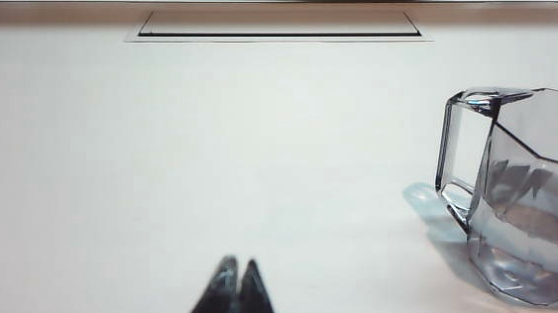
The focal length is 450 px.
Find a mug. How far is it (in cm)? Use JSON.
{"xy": [529, 196], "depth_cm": 22.3}
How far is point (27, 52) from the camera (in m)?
0.548
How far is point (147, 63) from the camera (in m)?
0.523
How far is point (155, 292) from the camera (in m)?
0.264
